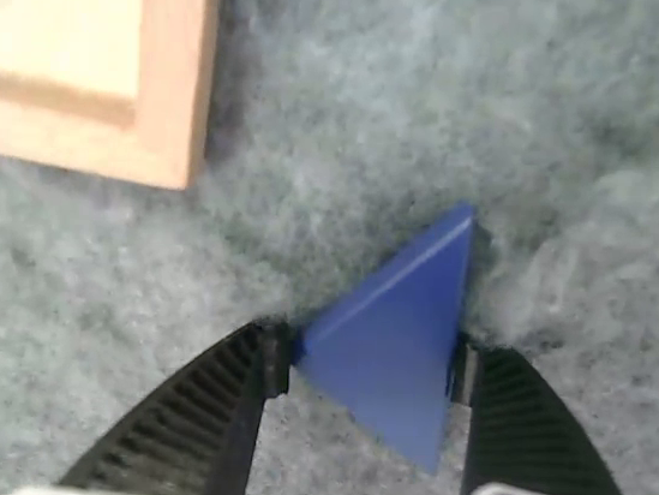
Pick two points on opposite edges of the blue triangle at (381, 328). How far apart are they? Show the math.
Physical size ≈ 3.2 cm
Edge pixels: (314, 320), (458, 339)
Size in pixels = sqrt((458 - 314)^2 + (339 - 320)^2) = 145 px
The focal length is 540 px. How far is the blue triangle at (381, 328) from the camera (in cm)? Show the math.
Depth = focal length * physical size / size in pixels = 540 * 3.2 / 145 = 11.9 cm
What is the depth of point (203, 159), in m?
0.106
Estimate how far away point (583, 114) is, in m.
0.099
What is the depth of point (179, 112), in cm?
9.3
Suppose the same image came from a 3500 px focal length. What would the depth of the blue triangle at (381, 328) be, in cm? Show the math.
Depth = focal length * physical size / size in pixels = 3500 * 3.2 / 145 = 77.2 cm
